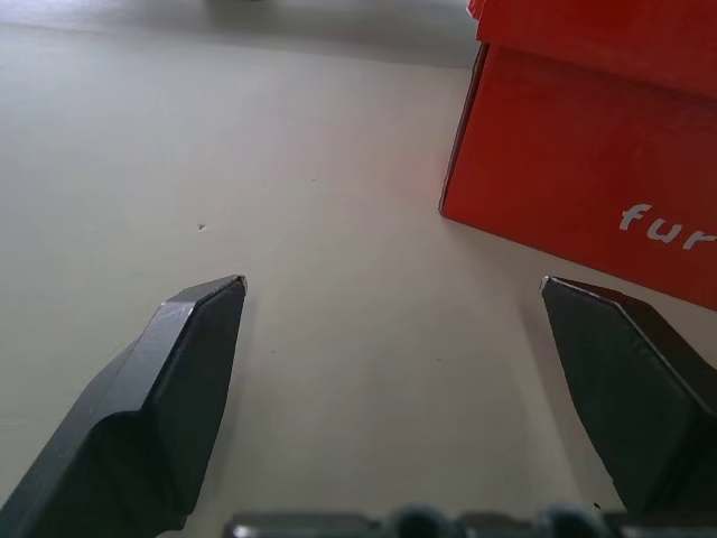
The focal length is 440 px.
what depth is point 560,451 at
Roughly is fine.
~95 mm
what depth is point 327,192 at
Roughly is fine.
~156 mm
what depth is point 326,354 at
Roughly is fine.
~109 mm
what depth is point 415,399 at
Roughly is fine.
~102 mm
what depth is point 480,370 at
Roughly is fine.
~109 mm
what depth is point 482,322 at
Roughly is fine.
~122 mm
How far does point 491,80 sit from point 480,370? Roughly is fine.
~74 mm
